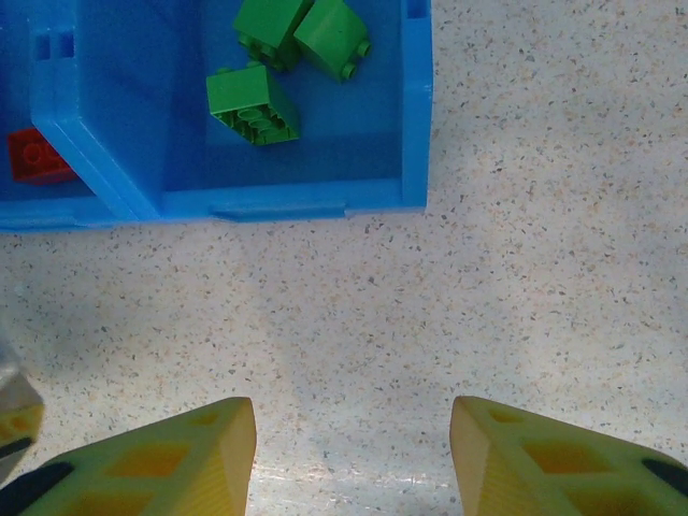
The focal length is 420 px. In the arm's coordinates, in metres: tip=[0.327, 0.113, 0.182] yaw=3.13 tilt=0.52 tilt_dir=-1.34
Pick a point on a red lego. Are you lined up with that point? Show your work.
Red lego: at (37, 163)
Where the gripper would land: (386, 329)
Error right in the image ~ -0.224 m
Error up in the image ~ 0.107 m
Image right, in the arm's axes = (cos(yaw), sin(yaw)) = (cos(3.13), sin(3.13)) = (-1.000, 0.012)
Image up, in the arm's axes = (-sin(yaw), cos(yaw)) = (-0.012, -1.000)
Move = error right * image right + error up * image up = -0.224 * (-1.000, 0.012) + 0.107 * (-0.012, -1.000) = (0.223, -0.110) m
New position = tip + move = (0.327, 0.113) + (0.223, -0.110) = (0.550, 0.003) m
Distance to move = sqrt(0.223**2 + (-0.110)**2) = 0.249 m
Lined up (within 0.02 m)? 0.249 >= 0.02, so no
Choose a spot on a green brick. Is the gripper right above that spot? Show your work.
Green brick: at (247, 99)
Where the gripper would land: (386, 329)
Error right in the image ~ -0.062 m
Error up in the image ~ 0.118 m
Image right, in the arm's axes = (cos(yaw), sin(yaw)) = (cos(3.13), sin(3.13)) = (-1.000, 0.012)
Image up, in the arm's axes = (-sin(yaw), cos(yaw)) = (-0.012, -1.000)
Move = error right * image right + error up * image up = -0.062 * (-1.000, 0.012) + 0.118 * (-0.012, -1.000) = (0.061, -0.119) m
New position = tip + move = (0.327, 0.113) + (0.061, -0.119) = (0.388, -0.006) m
Distance to move = sqrt(0.061**2 + (-0.119)**2) = 0.134 m
Lined up (within 0.02 m)? 0.134 >= 0.02, so no
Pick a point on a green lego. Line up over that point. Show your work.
Green lego: at (330, 34)
Where the gripper would land: (386, 329)
Error right in the image ~ -0.028 m
Error up in the image ~ 0.169 m
Image right, in the arm's axes = (cos(yaw), sin(yaw)) = (cos(3.13), sin(3.13)) = (-1.000, 0.012)
Image up, in the arm's axes = (-sin(yaw), cos(yaw)) = (-0.012, -1.000)
Move = error right * image right + error up * image up = -0.028 * (-1.000, 0.012) + 0.169 * (-0.012, -1.000) = (0.026, -0.169) m
New position = tip + move = (0.327, 0.113) + (0.026, -0.169) = (0.353, -0.056) m
Distance to move = sqrt(0.026**2 + (-0.169)**2) = 0.171 m
Lined up before moving (within 0.02 m)? 0.171 >= 0.02, so no
